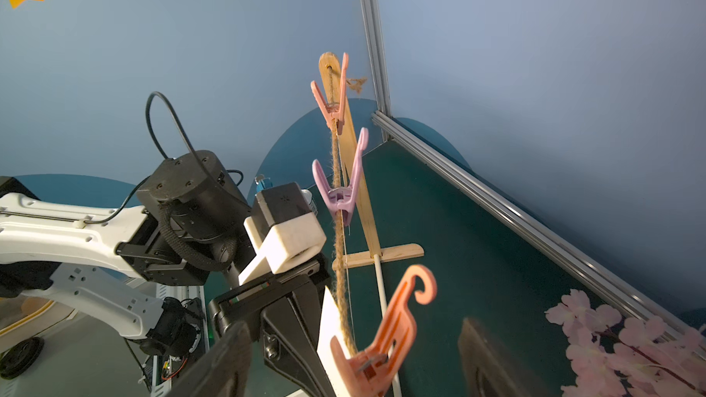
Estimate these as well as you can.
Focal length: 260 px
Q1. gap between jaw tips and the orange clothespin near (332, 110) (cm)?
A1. 21.0 cm

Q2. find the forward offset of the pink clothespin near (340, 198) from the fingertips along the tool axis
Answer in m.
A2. 0.095 m

